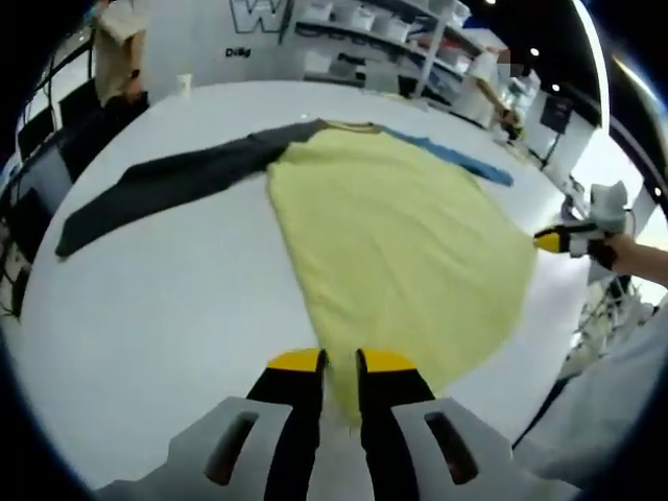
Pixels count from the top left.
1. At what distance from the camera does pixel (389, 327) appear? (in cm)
14.5 centimeters
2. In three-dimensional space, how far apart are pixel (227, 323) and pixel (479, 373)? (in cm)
19.2 centimeters
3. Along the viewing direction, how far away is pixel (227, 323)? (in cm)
12.5 centimeters
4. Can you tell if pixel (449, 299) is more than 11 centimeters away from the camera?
Yes
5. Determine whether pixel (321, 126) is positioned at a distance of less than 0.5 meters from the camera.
Yes
